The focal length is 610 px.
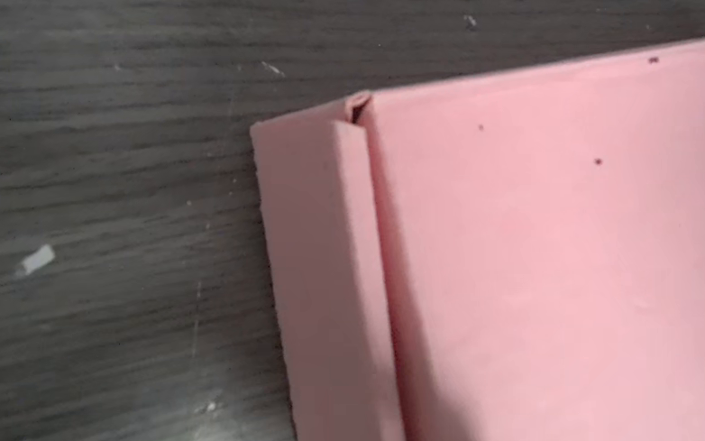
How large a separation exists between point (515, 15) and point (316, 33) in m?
0.065

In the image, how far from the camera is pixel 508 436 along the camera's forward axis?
4.36 inches

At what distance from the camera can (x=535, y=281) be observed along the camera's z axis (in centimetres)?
11.6

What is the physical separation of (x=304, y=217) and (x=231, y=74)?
0.121 feet

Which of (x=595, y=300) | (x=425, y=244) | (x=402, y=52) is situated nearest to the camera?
(x=425, y=244)

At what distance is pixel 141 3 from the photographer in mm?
117

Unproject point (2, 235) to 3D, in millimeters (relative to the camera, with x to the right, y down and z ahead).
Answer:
(-65, 2, 107)

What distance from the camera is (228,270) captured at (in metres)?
0.133

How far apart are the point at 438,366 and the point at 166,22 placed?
3.22 inches

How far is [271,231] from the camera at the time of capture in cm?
13.1

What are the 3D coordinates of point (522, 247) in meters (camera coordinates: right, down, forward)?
(0.030, 0.004, 0.115)

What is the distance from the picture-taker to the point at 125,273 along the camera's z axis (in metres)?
0.121

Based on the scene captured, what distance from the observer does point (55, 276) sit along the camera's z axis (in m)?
0.113

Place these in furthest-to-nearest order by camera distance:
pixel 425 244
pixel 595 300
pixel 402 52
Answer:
pixel 402 52 → pixel 595 300 → pixel 425 244

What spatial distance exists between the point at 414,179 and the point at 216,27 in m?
0.056

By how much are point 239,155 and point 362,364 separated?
5.1 cm

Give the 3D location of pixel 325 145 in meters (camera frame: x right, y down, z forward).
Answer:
(-0.005, -0.012, 0.102)

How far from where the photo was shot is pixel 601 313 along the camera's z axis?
12.5cm

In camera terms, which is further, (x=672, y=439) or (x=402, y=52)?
(x=402, y=52)

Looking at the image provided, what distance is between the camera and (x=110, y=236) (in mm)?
118

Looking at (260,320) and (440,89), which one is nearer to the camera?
(440,89)

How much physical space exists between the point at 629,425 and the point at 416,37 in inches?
3.65

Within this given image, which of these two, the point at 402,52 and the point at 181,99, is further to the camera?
the point at 402,52
